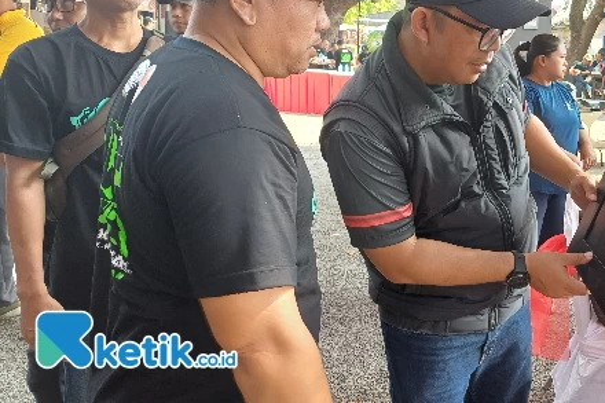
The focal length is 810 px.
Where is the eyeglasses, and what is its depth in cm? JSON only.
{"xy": [484, 32], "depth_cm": 139.2}
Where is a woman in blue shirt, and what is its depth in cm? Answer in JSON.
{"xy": [554, 117], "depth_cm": 314.2}
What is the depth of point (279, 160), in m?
0.963
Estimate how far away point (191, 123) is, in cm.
93.8
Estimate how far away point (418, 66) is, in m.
1.449
